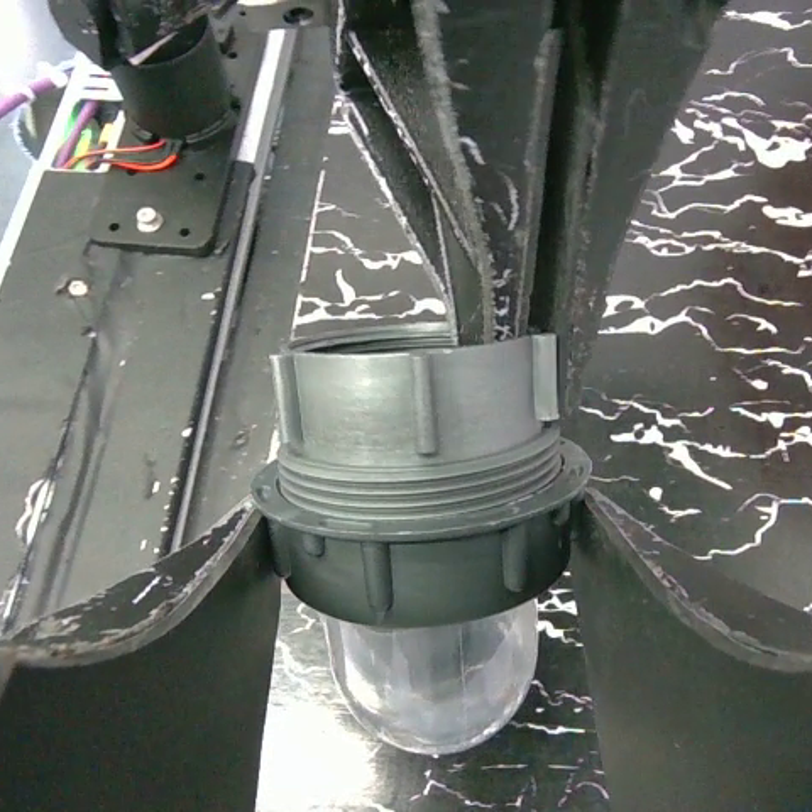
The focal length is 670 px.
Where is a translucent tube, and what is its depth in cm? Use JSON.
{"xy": [438, 689], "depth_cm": 12.9}
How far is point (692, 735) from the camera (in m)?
0.076
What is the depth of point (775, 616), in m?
0.080
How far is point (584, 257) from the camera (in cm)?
11.3
